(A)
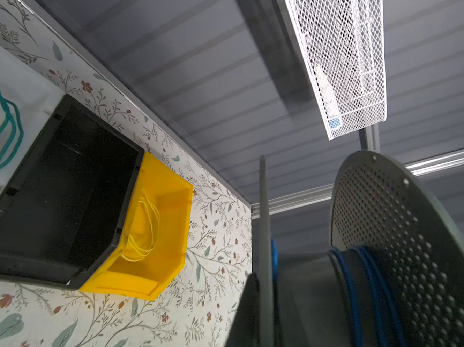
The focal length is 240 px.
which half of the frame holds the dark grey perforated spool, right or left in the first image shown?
Right.
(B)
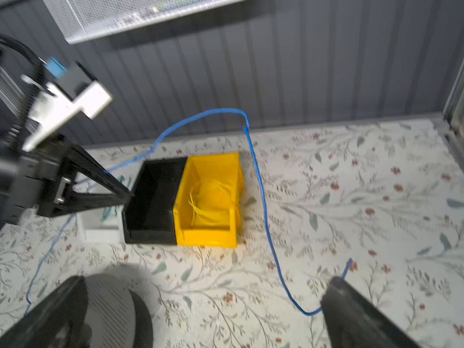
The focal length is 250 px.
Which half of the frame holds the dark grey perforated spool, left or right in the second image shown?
Left.
